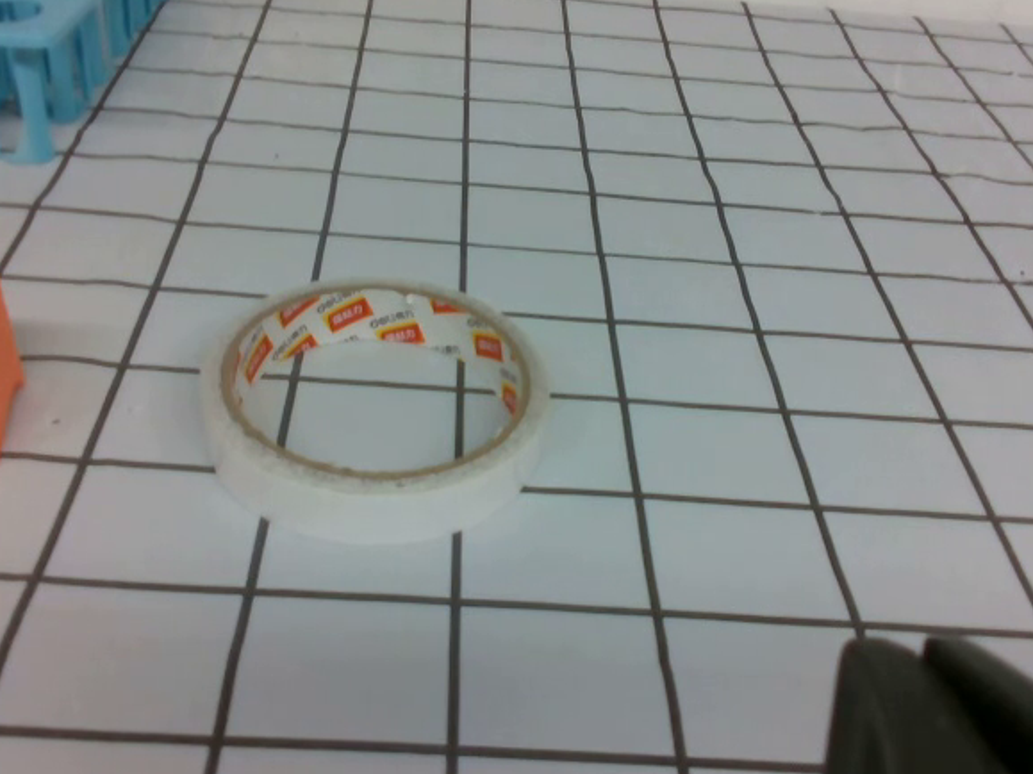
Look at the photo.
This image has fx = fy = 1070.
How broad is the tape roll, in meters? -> Around 0.092 m
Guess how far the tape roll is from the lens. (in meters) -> Around 0.267 m
